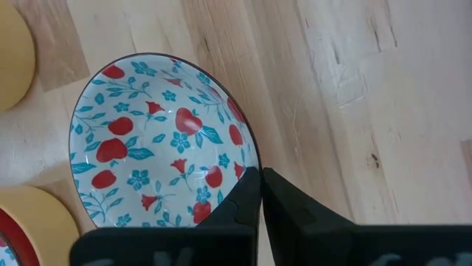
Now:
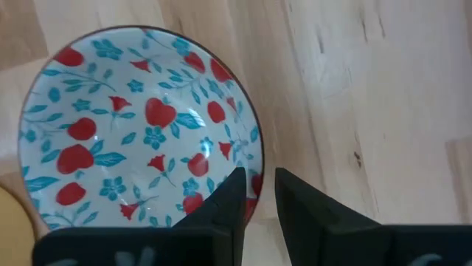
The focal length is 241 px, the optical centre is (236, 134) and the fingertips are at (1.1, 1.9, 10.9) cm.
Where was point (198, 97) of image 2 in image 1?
[222, 117]
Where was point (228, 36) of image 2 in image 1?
[250, 52]
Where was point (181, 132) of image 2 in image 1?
[203, 143]
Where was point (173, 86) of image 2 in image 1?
[202, 102]
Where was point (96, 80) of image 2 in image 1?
[135, 89]
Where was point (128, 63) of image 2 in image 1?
[162, 78]
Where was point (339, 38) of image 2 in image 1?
[354, 48]
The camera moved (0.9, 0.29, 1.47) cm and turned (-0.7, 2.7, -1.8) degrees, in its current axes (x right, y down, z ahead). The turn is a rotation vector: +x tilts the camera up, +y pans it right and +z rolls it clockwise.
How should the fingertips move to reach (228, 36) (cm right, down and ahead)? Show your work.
Match in image 1: (250, 52)
Lens distortion: small
Without the rotation = (250, 52) rotated by (0.7, -2.7, 1.8) degrees = (241, 49)
Disparity in x = 241 − 228 = 13 px
Pixels from centre = 241 − 236 = 5 px
Depth = (focal length × move right − pixels from centre × move ahead) ÷ disparity = (241 × 0.9 − 5 × 1.47) ÷ 13 = (216.9 − 7.35) ÷ 13 = 209.55 ÷ 13 = 16.1 cm
Right of the camera = (x − centre x) × depth ÷ focal length = (228 − 236) × 16.1 ÷ 241 = -0.5 cm
Down from the camera = (y − centre y) × depth ÷ focal length = (36 − 134) × 16.1 ÷ 241 = -6.5 cm
From the fingertips = (right, down, depth) − fingertips = (-0.5, -6.5, 16.1) − (1.1, 1.9, 10.9) = (-1.6, -8.4, 5.2) cm
Is that point where the fingertips would close? no
